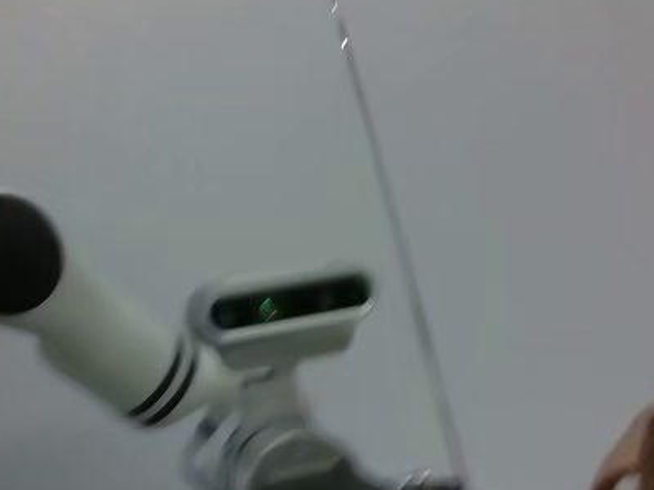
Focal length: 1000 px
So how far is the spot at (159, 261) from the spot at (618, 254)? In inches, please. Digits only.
15.6
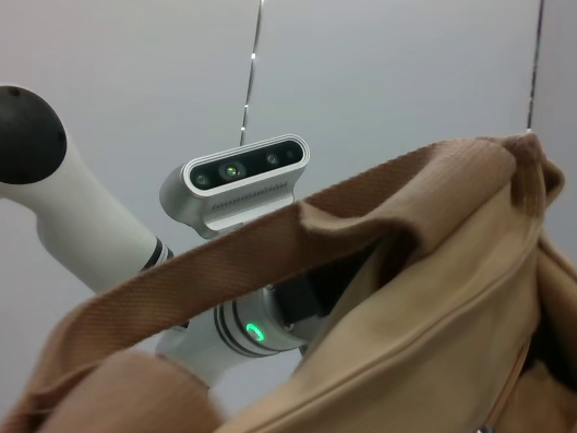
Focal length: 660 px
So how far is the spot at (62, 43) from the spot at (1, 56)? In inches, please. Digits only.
2.6
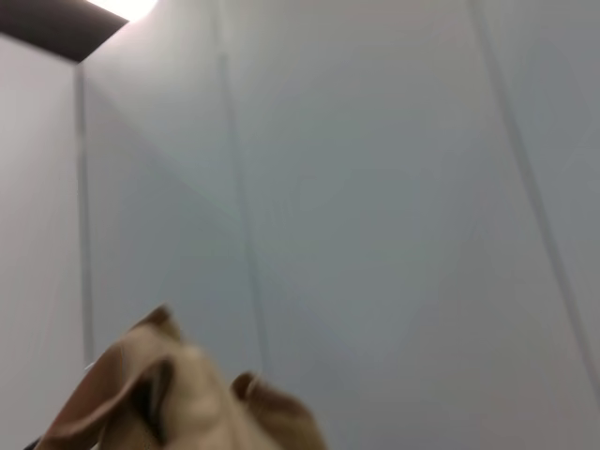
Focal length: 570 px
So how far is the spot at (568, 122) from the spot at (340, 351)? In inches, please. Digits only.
13.6
